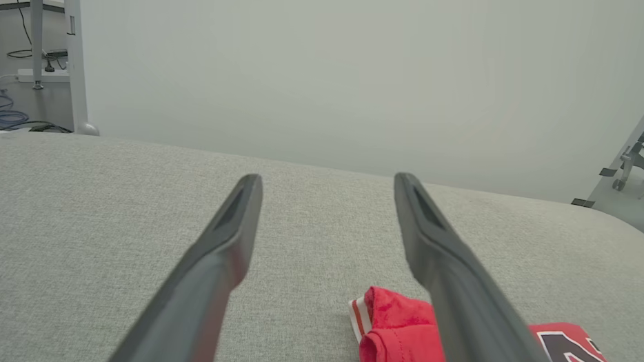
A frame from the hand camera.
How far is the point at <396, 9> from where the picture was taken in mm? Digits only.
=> 595
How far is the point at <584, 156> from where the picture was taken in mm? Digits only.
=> 780
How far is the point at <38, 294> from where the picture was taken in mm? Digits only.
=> 231
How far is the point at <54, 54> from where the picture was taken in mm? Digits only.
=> 1524
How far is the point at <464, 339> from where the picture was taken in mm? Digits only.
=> 65
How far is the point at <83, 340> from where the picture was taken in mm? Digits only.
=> 214
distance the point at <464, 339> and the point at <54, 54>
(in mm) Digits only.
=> 2067
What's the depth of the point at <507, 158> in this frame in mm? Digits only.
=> 769
